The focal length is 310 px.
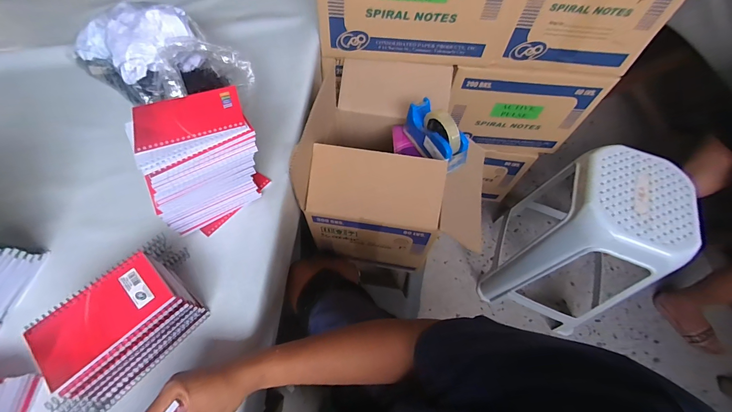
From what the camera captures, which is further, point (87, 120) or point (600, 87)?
point (600, 87)

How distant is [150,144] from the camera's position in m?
0.38

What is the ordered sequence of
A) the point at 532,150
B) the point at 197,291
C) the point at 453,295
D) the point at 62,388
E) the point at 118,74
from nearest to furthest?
the point at 62,388 → the point at 197,291 → the point at 118,74 → the point at 532,150 → the point at 453,295

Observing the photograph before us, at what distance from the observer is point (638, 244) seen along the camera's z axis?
0.73 m

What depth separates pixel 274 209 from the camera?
50.3cm

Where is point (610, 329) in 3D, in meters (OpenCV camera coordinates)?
(0.912, 0.462, 1.168)

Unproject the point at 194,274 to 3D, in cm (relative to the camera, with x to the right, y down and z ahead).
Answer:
(-24.6, 9.8, 44.8)

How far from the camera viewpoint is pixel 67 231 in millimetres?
480

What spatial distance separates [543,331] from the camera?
1180mm

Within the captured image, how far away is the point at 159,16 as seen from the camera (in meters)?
0.53

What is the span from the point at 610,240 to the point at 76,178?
43.89 inches

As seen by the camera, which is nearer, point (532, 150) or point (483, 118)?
point (483, 118)

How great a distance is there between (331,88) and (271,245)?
1.446 feet

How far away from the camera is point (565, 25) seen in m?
0.68

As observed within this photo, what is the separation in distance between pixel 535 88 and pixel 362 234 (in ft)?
1.95

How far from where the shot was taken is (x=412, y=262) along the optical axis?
78.7cm

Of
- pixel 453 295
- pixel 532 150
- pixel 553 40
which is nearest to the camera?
pixel 553 40

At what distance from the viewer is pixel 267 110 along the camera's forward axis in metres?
0.62

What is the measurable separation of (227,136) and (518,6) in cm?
64.5

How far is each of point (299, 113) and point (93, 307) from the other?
430mm

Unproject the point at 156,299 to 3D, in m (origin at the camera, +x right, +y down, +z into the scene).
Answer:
(-0.237, 0.105, 0.354)

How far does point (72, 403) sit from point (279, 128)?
464mm

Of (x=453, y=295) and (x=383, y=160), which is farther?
(x=453, y=295)
